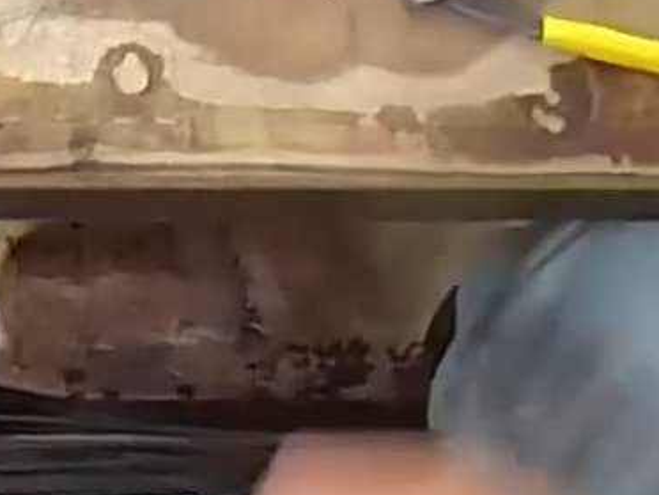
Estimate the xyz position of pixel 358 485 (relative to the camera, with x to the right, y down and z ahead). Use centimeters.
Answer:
(0.7, 6.6, 31.2)

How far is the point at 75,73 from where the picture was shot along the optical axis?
1.355ft

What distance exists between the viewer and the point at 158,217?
3.758 ft

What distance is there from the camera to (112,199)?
3.693 ft

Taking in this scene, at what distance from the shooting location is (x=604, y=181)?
432 mm

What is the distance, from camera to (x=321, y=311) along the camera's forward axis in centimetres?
114.4

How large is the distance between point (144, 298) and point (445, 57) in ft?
2.42

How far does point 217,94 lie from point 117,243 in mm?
735

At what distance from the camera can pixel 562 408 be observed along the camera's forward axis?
0.48 m

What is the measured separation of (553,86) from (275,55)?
11.2 centimetres

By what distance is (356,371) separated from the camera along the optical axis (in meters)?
1.12

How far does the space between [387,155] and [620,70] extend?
0.339ft

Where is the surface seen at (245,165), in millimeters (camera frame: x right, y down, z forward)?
(-33, -32, 413)

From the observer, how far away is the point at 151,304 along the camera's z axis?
1.12 meters

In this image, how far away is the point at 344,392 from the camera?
1.11 meters

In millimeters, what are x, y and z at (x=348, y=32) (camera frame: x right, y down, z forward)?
(7, -87, 437)
